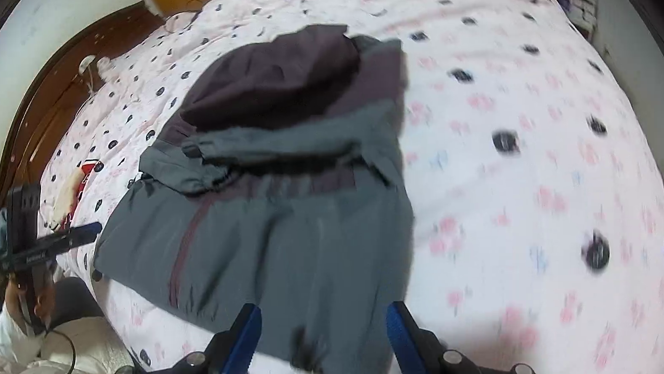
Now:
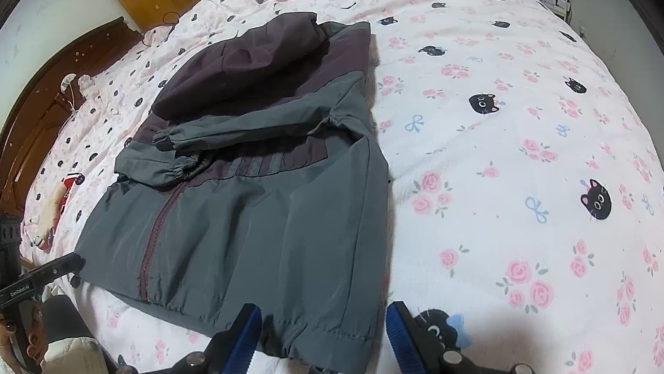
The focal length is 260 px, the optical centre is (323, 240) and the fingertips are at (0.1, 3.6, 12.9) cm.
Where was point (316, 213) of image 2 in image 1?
[343, 248]
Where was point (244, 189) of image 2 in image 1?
[274, 212]
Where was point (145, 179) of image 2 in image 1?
[173, 184]
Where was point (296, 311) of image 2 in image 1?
[322, 335]
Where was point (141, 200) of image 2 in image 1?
[168, 204]
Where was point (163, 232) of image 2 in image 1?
[194, 243]
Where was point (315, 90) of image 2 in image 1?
[345, 114]
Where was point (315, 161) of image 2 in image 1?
[344, 191]
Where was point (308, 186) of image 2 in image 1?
[336, 216]
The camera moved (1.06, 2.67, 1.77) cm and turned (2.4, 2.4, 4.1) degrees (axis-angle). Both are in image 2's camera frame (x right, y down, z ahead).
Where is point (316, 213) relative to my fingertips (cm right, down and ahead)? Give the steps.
In image 1: (343, 248)
Lens distortion: small
Corrected for the turn = (343, 248) rotated by (-2.4, -2.4, -4.1) degrees = (333, 258)
Shift in y = 258 − 213 = 45 px
Pixels from centre = 258 − 240 = 18 px
Depth = (focal length × move down − pixels from centre × move ahead) ÷ shift = (260 × 2.67 − 18 × 1.77) ÷ 45 = (694.2 − 31.86) ÷ 45 = 662.34 ÷ 45 = 14.7 cm
Right of the camera = (x − centre x) × depth ÷ focal length = (316 − 323) × 14.7 ÷ 260 = -0.4 cm
Down from the camera = (y − centre y) × depth ÷ focal length = (213 − 240) × 14.7 ÷ 260 = -1.5 cm
From the fingertips = (right, down, depth) − fingertips = (-0.4, -1.5, 14.7) − (0.1, 3.6, 12.9) = (-0.5, -5.1, 1.8) cm
Between the fingers? no
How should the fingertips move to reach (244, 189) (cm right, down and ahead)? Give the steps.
In image 1: (274, 212)
Lens distortion: small
Corrected for the turn = (274, 212) rotated by (-2.4, -2.4, -4.1) degrees = (261, 227)
Shift in y = 227 − 189 = 38 px
Pixels from centre = 227 − 240 = -13 px
Depth = (focal length × move down − pixels from centre × move ahead) ÷ shift = (260 × 2.67 − (-13) × 1.77) ÷ 38 = (694.2 − (-23.01)) ÷ 38 = 717.21 ÷ 38 = 18.9 cm
Right of the camera ≈ -6.0 cm
Down from the camera ≈ -3.8 cm
From the fingertips = (right, down, depth) − fingertips = (-6.0, -3.8, 18.9) − (0.1, 3.6, 12.9) = (-6.1, -7.4, 6.0) cm
Between the fingers? no
